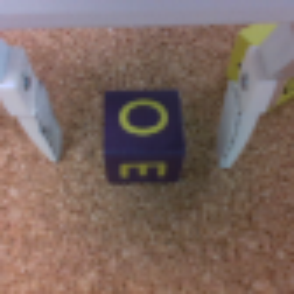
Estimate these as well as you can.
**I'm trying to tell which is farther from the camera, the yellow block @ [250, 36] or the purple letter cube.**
the yellow block

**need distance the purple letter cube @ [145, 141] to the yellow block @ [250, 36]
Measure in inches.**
approx. 3.2 inches

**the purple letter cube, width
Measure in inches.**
approx. 1.3 inches

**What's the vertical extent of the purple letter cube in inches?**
approx. 1.3 inches

